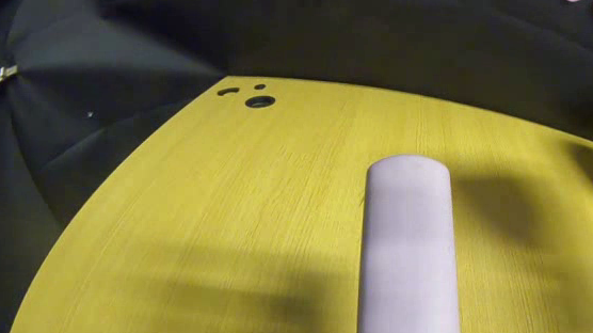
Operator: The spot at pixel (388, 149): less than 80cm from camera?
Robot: Yes
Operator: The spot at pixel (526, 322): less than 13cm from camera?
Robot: No
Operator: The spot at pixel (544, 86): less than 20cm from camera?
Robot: No
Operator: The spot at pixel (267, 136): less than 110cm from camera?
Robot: Yes
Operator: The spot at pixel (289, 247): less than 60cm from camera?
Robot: Yes
